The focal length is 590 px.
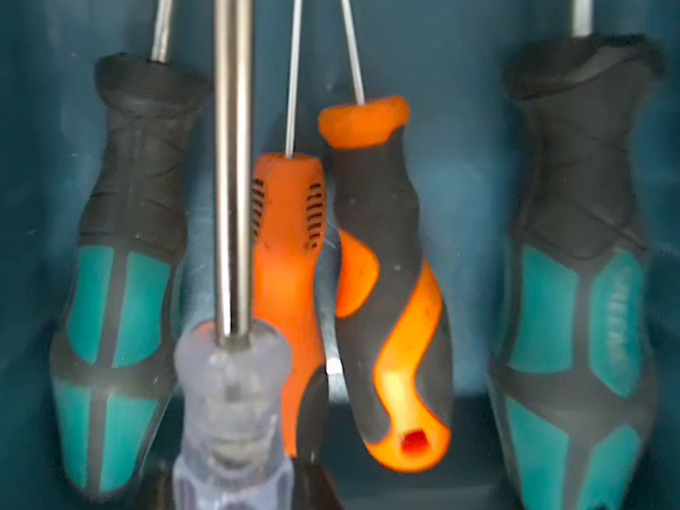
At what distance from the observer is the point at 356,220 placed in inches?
5.21

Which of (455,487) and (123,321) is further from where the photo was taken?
(455,487)

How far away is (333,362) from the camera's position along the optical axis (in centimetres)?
16.2

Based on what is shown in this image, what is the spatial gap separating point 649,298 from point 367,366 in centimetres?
6.8

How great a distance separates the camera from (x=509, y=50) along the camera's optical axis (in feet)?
0.457

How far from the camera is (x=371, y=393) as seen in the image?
0.139 m

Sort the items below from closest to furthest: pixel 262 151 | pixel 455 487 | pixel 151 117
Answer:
pixel 151 117 < pixel 262 151 < pixel 455 487

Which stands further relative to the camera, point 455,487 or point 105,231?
point 455,487

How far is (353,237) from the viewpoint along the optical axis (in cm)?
13.4

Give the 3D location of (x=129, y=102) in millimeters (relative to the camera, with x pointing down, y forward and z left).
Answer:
(-29, 114, 44)

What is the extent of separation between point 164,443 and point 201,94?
8.5cm

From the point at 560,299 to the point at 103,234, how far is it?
97mm

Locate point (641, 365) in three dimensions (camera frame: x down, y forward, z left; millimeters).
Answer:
(20, 137, -60)

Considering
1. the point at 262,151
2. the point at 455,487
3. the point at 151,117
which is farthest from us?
the point at 455,487

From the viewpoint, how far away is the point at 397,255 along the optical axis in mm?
133

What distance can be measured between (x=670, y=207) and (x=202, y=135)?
0.104 meters

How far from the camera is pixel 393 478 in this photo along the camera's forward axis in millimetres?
172

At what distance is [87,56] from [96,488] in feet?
0.314

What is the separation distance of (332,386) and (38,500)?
0.076 metres

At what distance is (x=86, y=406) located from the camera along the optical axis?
0.130m

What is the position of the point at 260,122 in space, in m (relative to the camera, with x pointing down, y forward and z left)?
(-0.030, 0.138, 0.020)

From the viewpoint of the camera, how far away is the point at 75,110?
132mm
